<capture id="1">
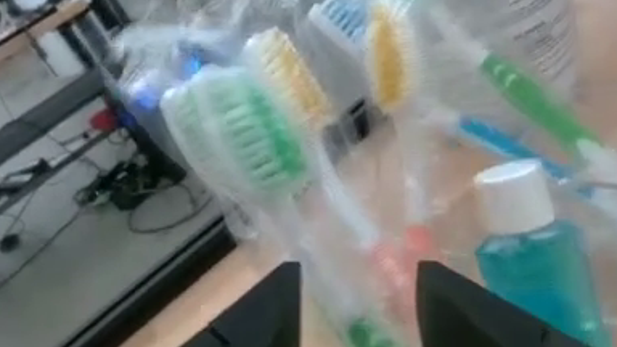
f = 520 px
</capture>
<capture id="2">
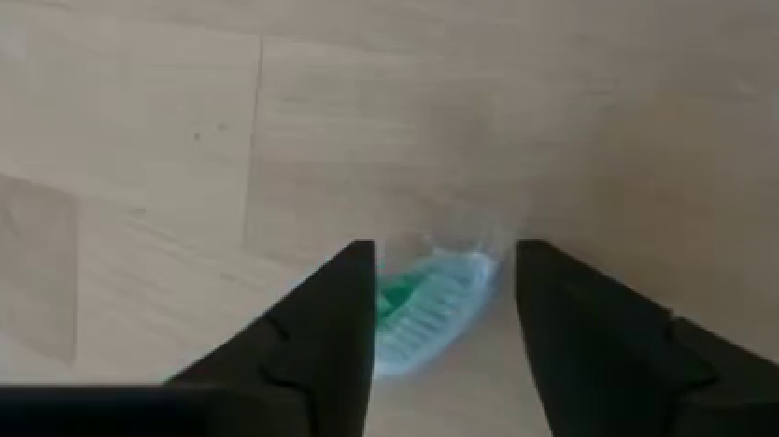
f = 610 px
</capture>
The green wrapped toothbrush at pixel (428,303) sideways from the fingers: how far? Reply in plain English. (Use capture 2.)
About 0.3 cm to the left, I think.
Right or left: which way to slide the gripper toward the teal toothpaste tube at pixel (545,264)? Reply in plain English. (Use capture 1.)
Going by the photo, right.
